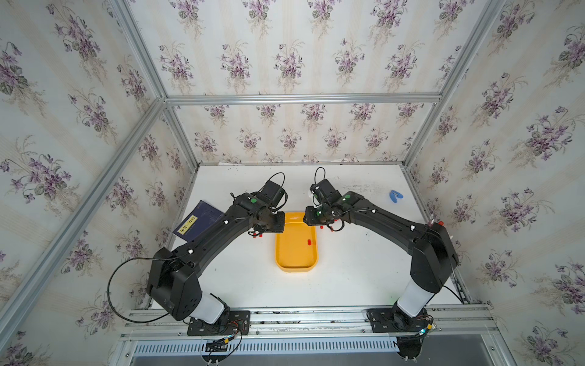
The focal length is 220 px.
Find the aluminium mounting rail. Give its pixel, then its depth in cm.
(454, 321), 76.5 cm
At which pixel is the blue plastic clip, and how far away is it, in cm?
(394, 195), 108.3 cm
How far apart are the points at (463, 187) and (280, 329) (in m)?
0.875
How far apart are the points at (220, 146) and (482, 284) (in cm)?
126.5
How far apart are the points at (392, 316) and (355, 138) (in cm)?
80.2
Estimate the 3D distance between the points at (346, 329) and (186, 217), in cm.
77.0
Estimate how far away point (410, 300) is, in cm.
59.8
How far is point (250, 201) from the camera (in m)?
0.574
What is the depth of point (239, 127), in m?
1.099
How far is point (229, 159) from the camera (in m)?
1.241
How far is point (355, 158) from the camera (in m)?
1.264
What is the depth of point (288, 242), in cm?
93.5
